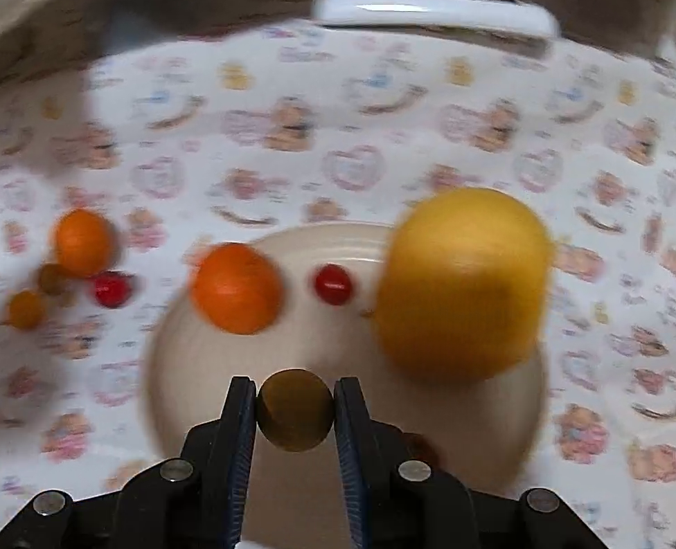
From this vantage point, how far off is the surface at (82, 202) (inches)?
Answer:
That's 10.8 inches.
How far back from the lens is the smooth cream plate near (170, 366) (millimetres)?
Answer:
I'd estimate 197 millimetres.
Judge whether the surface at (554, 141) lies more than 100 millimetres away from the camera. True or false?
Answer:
True.
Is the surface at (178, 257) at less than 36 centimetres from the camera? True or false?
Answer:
True.
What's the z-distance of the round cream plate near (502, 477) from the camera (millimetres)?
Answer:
It's about 145 millimetres away.
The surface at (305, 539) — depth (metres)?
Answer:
Estimated at 0.134 metres.
